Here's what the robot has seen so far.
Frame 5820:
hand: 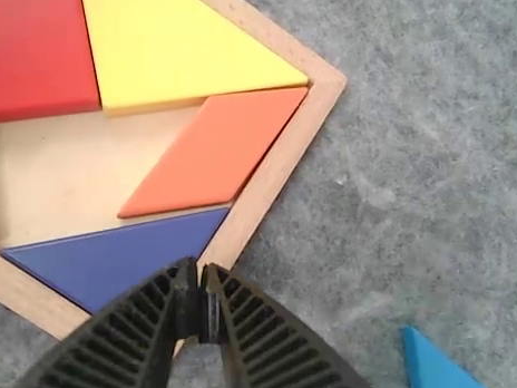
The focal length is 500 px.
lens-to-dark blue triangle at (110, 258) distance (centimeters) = 14.8
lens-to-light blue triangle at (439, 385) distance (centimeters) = 17.1
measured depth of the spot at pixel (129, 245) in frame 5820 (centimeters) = 14.9
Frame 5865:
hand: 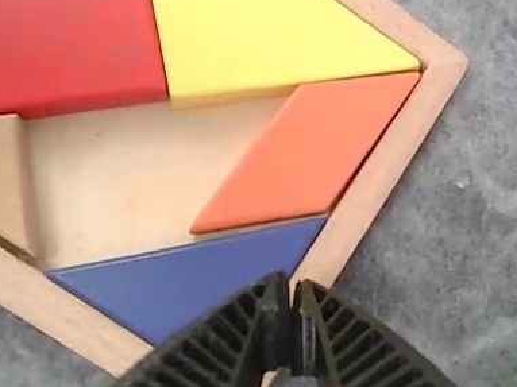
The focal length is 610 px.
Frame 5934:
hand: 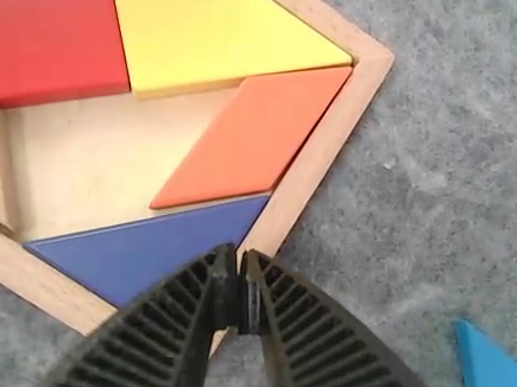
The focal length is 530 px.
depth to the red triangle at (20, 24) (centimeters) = 15.1
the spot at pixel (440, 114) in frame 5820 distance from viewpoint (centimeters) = 19.6
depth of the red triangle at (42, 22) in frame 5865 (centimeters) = 15.8
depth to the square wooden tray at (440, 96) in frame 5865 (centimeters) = 16.7
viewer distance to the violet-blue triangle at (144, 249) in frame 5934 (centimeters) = 15.1
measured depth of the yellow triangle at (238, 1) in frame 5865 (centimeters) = 16.4
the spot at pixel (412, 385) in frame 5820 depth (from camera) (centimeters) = 17.3
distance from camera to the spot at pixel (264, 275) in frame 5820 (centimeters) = 16.7
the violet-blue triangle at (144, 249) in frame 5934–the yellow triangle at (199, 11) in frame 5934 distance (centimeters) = 7.3
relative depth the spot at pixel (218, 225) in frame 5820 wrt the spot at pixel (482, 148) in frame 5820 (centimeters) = -4.1
